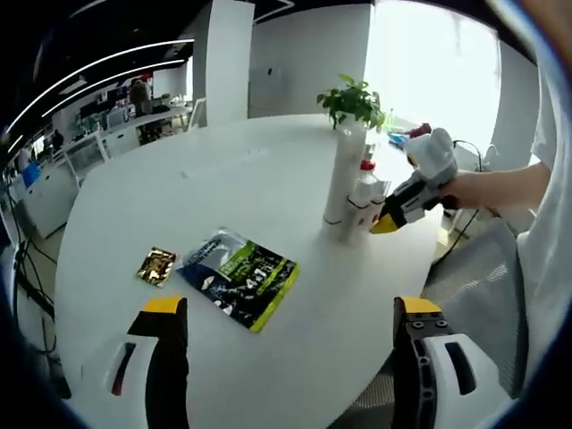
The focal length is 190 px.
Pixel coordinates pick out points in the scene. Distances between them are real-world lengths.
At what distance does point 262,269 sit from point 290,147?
1.787 ft

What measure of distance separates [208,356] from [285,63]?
3622 millimetres

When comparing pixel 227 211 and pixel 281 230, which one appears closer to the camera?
pixel 281 230

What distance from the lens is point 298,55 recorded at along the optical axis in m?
2.290

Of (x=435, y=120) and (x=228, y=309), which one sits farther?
(x=435, y=120)

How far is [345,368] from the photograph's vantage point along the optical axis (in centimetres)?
15.4

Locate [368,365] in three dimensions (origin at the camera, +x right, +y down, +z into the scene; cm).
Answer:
(9.3, 17.9, 15.4)

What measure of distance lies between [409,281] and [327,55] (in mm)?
3027

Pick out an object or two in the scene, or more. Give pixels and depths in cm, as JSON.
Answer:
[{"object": "small gold sachet", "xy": [156, 265], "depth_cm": 23.8}, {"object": "potted plant", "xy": [353, 100], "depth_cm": 82.2}, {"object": "round white table", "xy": [224, 178], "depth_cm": 46.3}, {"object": "green sachet packet", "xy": [239, 277], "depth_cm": 24.5}]

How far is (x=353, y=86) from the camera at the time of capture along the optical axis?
83.4cm

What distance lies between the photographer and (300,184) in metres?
0.461

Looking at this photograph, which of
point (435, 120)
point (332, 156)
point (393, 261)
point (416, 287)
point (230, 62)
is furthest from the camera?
point (230, 62)

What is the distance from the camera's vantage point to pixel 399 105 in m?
1.783

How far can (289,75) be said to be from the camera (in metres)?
2.588

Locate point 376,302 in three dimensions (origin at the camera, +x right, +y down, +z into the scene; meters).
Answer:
(0.122, 0.125, 0.225)

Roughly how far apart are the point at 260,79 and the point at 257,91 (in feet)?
0.903

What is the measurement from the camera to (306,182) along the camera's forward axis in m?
0.472

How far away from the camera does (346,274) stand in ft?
0.862
